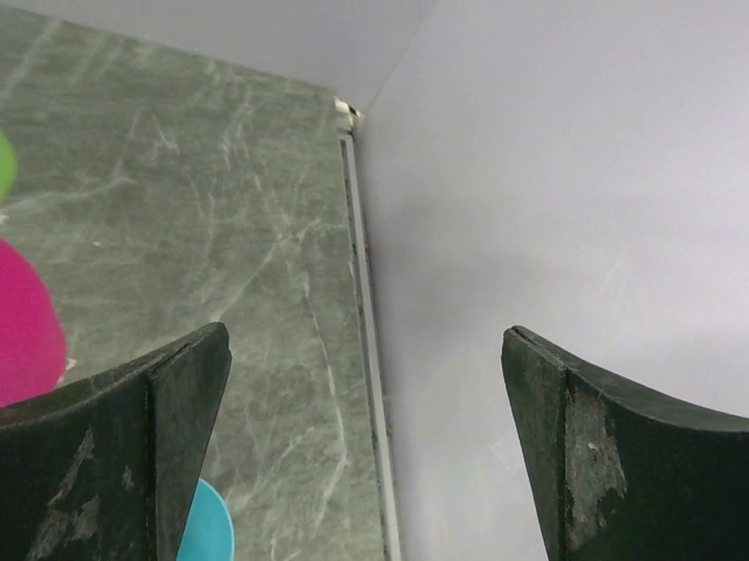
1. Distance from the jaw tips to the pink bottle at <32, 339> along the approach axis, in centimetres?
about 1.9 cm
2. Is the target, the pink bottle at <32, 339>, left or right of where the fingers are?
left
